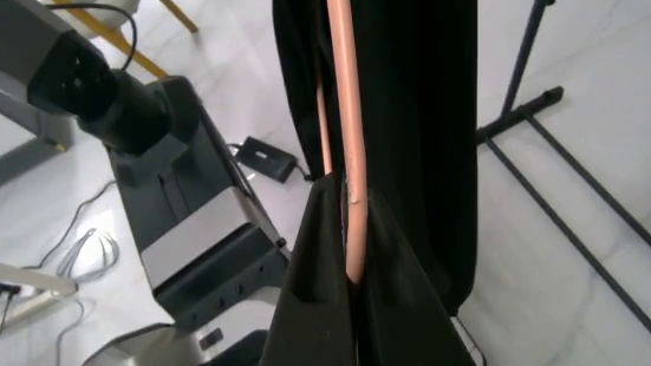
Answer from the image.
farther from viewpoint the surface at x=234, y=182 vs the surface at x=500, y=84: surface at x=500, y=84
camera range to the surface at x=106, y=357 (mm): 367
depth to the surface at x=202, y=125 (mm): 477
the surface at x=217, y=83 depth (from camera) (mm): 1565
viewer distance to the surface at x=532, y=252 (mm): 1029
lens-to-surface at x=8, y=183 distance (mm): 1670
